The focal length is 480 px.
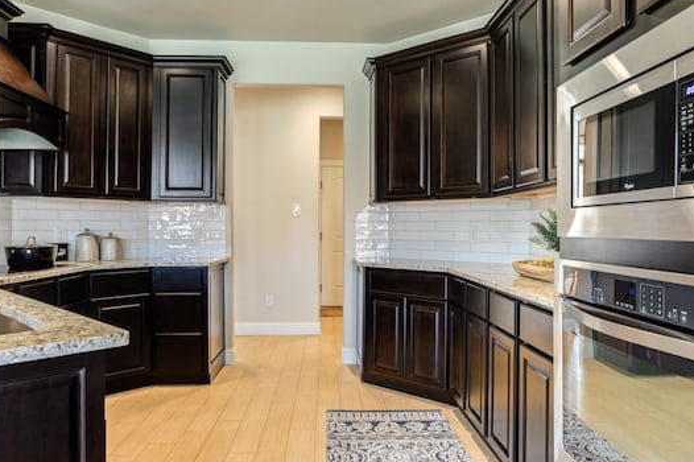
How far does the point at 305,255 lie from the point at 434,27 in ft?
8.67

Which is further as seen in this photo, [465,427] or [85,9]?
[85,9]

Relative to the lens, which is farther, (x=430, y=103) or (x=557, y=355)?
(x=430, y=103)

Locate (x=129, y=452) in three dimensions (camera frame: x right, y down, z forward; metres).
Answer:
(-1.11, 1.13, 2.48)

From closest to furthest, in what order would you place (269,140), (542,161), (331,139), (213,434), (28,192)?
(542,161)
(213,434)
(28,192)
(269,140)
(331,139)

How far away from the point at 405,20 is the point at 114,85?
2.19 metres

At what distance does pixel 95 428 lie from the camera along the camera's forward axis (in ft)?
3.50

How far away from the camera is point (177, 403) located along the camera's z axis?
3152 mm

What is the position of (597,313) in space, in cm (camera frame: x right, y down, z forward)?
(60, 20, 116)

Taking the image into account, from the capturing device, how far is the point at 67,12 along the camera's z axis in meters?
3.49

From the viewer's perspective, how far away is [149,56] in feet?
11.8

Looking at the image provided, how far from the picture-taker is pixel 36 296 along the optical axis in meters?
2.61

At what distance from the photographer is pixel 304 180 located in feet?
17.2

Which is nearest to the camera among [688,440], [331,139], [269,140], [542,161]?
[688,440]

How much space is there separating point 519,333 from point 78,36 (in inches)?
131

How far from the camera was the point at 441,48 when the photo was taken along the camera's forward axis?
3277mm

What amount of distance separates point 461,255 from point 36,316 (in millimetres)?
2921

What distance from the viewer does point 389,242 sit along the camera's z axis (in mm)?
4067

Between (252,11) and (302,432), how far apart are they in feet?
9.29

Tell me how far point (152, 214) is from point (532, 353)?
3248mm

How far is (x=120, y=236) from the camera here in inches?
153

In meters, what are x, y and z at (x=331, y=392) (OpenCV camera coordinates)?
(-0.11, 1.13, 3.38)

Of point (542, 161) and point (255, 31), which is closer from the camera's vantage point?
point (542, 161)
